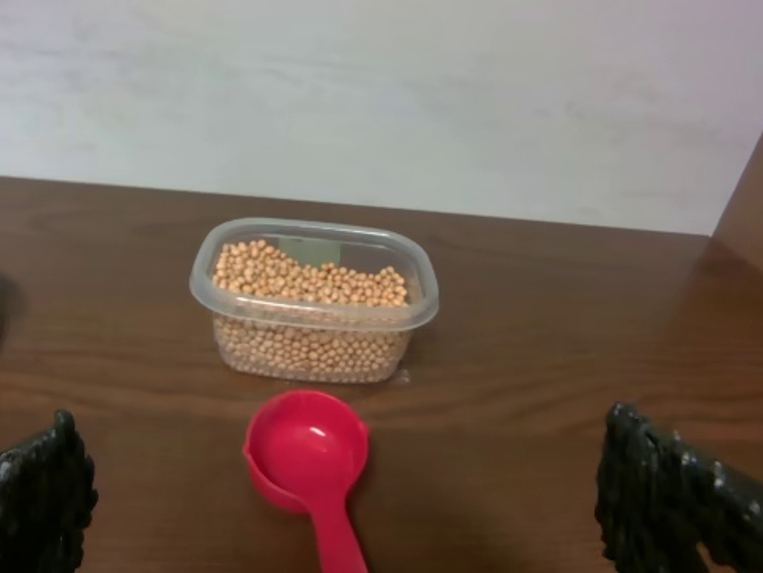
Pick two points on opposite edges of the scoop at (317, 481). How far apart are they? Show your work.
Actual span ≈ 5.0 cm
Edge pixels: (253, 481), (353, 482)
Span in the image = √((353 − 253)² + (482 − 481)²) = 100 px
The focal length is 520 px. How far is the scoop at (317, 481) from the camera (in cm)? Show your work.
Distance from the camera = focal length × actual span ÷ span in the image = 520 × 5.0 ÷ 100 = 26.0 cm
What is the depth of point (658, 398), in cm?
37.0
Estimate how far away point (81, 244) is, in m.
0.482
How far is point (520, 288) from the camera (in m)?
0.493
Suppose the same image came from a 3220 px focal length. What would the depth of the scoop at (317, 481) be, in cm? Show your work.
Distance from the camera = focal length × actual span ÷ span in the image = 3220 × 5.0 ÷ 100 = 161.0 cm
